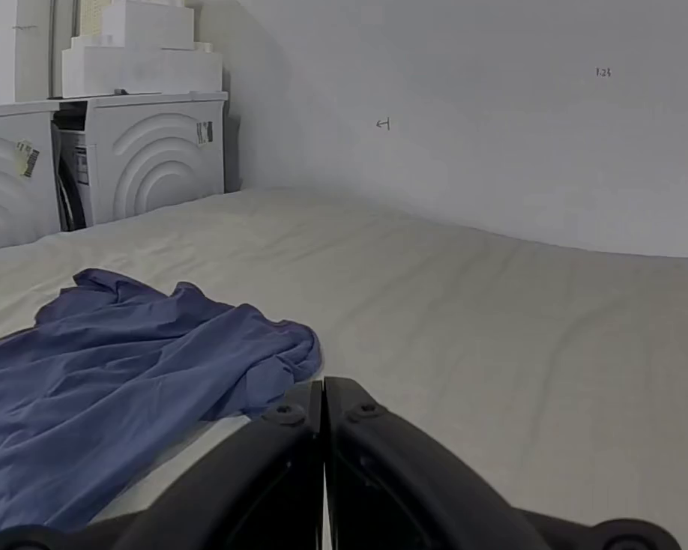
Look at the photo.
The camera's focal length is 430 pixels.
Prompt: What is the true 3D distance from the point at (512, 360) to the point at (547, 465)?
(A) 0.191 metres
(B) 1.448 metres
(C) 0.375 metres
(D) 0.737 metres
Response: A

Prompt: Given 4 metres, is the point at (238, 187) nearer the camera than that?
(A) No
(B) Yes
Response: B

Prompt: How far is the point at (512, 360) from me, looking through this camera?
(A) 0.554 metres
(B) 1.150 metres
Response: A

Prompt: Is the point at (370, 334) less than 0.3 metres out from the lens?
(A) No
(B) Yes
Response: A

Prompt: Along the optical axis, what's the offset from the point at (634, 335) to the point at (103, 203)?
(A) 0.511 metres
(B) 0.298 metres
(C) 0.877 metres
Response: A

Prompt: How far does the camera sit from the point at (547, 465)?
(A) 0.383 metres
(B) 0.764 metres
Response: A

